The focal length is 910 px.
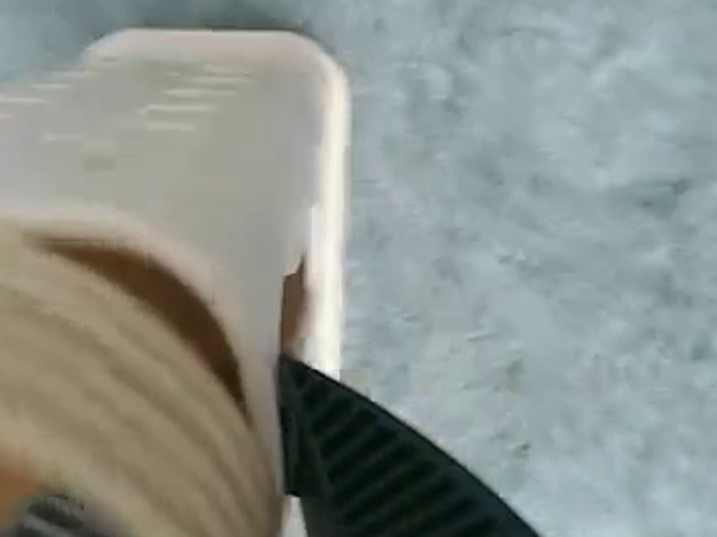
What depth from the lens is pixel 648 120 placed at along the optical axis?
0.20 meters

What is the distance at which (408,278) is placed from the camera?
21.8 cm

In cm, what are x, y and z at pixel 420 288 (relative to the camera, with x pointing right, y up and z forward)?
(1.5, -0.5, 21.9)

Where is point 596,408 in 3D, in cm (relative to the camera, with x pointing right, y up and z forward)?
(5.8, -3.4, 22.9)

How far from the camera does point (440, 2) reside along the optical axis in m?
0.19

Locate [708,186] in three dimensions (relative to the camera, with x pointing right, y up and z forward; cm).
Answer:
(7.5, 1.8, 20.0)

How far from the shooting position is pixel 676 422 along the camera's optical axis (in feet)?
0.75

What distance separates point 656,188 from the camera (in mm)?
201

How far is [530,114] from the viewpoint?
0.645 ft

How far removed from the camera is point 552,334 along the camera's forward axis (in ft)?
0.72

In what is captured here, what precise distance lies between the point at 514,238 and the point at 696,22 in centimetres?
5.9

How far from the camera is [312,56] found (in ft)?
0.65

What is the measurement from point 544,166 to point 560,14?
0.108ft

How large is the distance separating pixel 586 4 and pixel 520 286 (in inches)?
2.58

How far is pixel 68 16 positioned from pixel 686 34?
131 millimetres

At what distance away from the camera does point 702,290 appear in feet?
0.69

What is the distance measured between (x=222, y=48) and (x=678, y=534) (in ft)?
0.55
